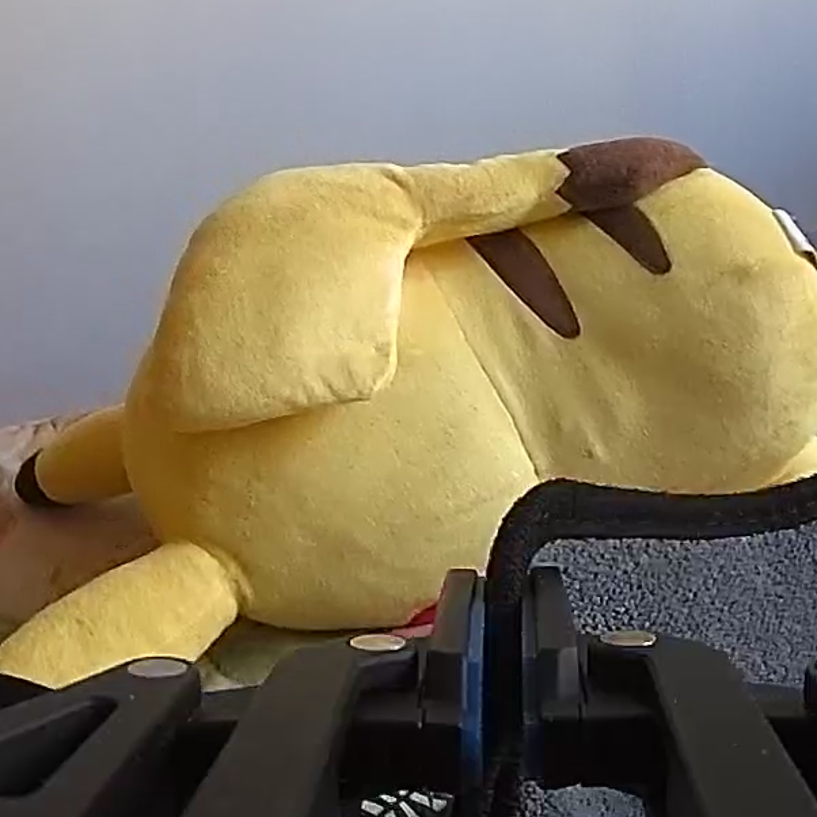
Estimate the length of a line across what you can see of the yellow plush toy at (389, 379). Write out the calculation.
Real size ~ 21.3 cm
Edge pixels: (351, 166), (430, 603)
Size in pixels = sqrt((430 - 351)**2 + (603 - 166)**2) = 444 px
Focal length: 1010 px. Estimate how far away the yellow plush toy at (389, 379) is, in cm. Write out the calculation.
Distance from the camera = focal length * real size / size in pixels = 1010 * 21.3 / 444 = 48.5 cm
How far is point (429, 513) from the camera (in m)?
0.458
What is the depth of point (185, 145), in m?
1.394
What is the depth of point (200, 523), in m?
0.442
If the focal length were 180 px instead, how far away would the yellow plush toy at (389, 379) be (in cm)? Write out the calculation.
Distance from the camera = focal length * real size / size in pixels = 180 * 21.3 / 444 = 8.6 cm
